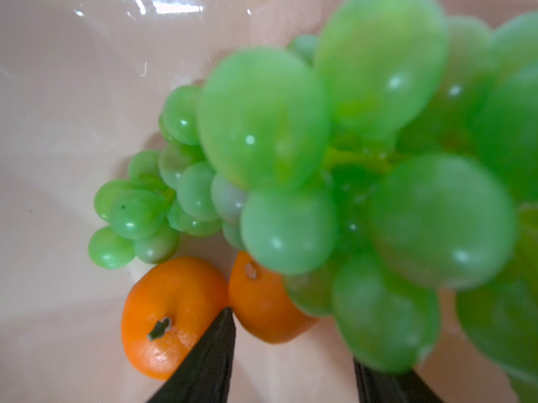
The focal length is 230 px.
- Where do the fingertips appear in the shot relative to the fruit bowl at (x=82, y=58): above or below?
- Below
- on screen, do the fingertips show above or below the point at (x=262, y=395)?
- Above
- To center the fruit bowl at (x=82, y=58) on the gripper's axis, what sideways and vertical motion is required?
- Left by 9.4 centimetres, then up by 9.1 centimetres
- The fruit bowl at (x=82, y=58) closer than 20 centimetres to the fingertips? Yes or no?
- Yes
